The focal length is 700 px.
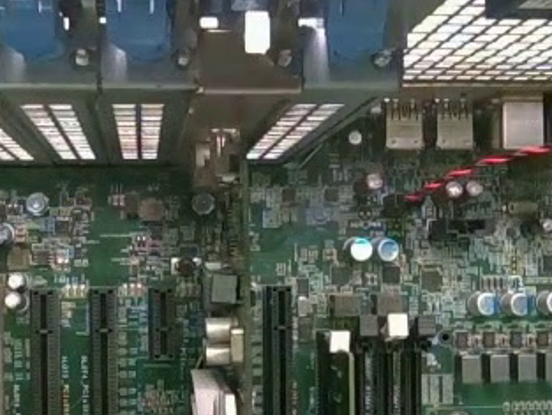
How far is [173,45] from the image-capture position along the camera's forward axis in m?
0.139

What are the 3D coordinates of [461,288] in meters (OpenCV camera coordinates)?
(0.067, 0.030, 0.261)

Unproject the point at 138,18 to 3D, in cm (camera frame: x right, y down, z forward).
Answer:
(-2.5, -3.4, 12.6)

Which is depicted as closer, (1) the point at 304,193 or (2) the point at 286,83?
(2) the point at 286,83

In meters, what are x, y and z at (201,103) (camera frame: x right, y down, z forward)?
(-0.016, -0.022, 0.149)

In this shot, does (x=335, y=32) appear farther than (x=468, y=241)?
No

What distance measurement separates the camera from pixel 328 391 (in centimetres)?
24.2

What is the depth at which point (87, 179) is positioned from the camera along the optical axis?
0.240 metres

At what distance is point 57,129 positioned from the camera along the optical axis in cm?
17.7

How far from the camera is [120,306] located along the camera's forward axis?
0.238 m

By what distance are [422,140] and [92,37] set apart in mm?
140

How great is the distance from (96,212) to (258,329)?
7.1cm

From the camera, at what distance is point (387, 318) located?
0.780ft

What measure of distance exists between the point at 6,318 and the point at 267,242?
0.313 feet

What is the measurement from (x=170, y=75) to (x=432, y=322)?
0.460 ft

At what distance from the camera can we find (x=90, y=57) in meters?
0.136

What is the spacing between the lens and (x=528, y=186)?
10.57 inches

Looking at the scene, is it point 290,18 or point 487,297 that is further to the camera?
point 487,297

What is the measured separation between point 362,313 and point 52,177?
12.1cm

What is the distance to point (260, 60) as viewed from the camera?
0.143 meters

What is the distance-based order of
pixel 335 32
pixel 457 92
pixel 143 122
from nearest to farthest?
1. pixel 335 32
2. pixel 143 122
3. pixel 457 92

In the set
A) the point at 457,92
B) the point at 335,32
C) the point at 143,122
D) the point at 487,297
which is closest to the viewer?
the point at 335,32

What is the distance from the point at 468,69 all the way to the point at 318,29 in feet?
0.280
